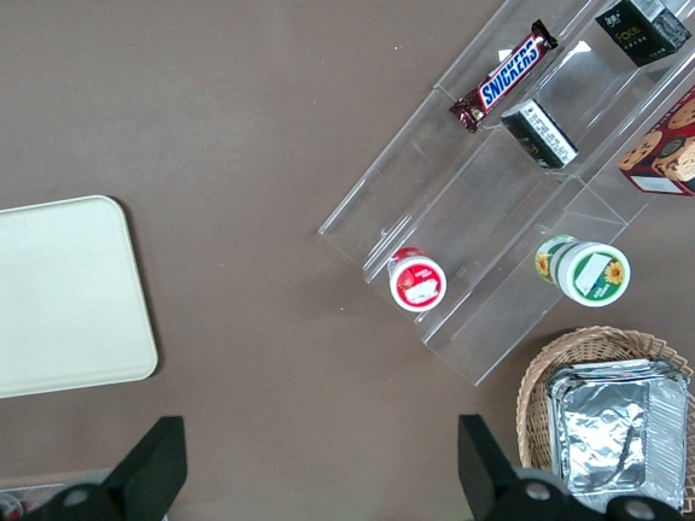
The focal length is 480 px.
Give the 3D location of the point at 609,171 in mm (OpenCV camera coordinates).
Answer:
(303, -103, 550)

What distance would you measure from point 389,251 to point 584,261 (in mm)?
265

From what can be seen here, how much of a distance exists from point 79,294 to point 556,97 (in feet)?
2.165

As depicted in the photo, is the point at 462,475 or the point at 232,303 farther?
the point at 232,303

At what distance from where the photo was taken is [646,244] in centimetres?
60.9

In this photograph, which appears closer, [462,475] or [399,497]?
[462,475]

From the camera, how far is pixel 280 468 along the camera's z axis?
68.6cm

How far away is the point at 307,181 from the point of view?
607 millimetres

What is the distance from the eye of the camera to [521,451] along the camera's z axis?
2.002ft

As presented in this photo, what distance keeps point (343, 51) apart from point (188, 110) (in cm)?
20.3

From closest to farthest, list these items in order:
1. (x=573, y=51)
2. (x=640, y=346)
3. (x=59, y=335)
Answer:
(x=573, y=51) → (x=640, y=346) → (x=59, y=335)

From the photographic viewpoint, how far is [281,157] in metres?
0.602

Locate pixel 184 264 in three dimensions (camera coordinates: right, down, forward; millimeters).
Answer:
(-215, 5, 635)

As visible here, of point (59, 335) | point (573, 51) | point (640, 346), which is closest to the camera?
point (573, 51)

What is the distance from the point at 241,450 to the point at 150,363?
176 mm

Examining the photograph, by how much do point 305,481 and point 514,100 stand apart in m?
0.576

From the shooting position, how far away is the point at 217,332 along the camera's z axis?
0.651 m

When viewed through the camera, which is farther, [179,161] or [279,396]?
[279,396]

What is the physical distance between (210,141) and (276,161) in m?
0.086

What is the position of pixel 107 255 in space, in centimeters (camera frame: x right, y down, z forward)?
(-31.3, -0.7, 63.4)

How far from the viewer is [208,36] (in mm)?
577

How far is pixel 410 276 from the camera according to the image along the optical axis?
16.10 inches

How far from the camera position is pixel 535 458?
63.5 cm
